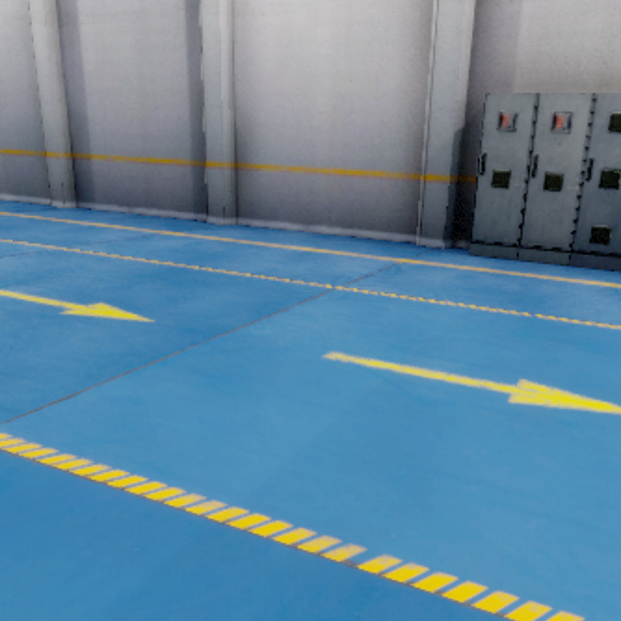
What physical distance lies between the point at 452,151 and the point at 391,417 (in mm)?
6615

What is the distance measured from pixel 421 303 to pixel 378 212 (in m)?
4.47

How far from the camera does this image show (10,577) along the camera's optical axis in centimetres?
195

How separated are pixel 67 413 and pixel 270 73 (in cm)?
842

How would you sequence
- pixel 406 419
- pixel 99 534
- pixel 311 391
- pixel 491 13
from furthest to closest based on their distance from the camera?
pixel 491 13, pixel 311 391, pixel 406 419, pixel 99 534

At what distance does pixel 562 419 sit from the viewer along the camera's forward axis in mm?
3147

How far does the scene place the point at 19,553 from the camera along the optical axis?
2071mm

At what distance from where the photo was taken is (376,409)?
3.25 meters

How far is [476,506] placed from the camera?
7.63 ft

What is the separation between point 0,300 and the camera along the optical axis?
542 centimetres

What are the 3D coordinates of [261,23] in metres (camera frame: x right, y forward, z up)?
(-0.75, 10.18, 4.65)

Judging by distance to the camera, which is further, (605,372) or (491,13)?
(491,13)

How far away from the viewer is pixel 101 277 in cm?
642

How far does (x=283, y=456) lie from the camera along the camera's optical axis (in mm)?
2732

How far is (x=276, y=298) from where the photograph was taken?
5.73 metres

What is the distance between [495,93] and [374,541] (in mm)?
7352

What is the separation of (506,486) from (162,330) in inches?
118

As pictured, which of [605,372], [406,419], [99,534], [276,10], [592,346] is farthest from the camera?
[276,10]

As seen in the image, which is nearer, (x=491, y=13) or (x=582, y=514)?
(x=582, y=514)

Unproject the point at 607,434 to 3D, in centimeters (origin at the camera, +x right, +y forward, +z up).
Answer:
(157, 297, -66)

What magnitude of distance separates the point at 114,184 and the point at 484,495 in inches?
454

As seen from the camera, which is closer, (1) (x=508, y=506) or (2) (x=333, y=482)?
(1) (x=508, y=506)

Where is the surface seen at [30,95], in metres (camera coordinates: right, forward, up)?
(-5.63, 13.04, 4.32)
